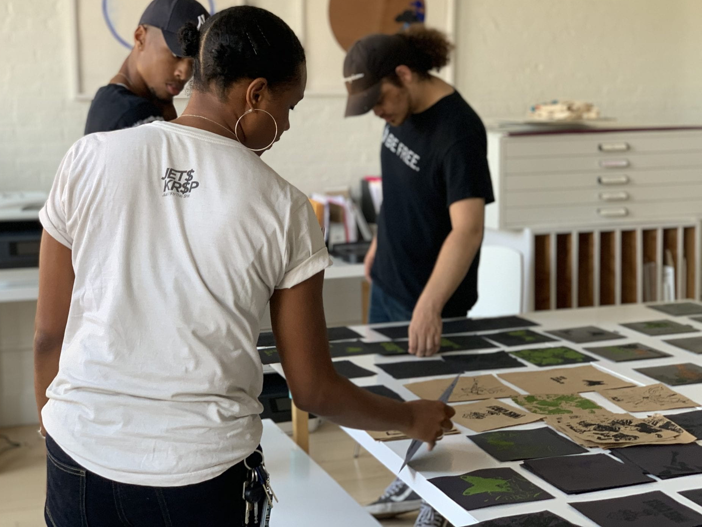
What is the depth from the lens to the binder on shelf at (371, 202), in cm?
402.0
